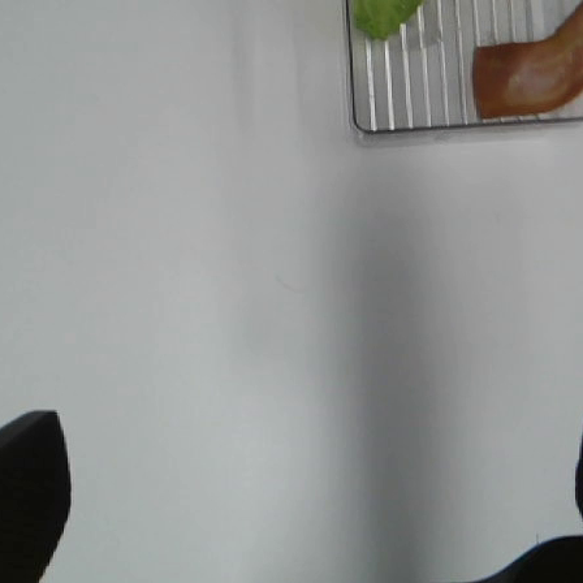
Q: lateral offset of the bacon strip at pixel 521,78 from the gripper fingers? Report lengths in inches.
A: right: 4.8
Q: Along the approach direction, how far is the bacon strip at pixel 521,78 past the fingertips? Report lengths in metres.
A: 0.298
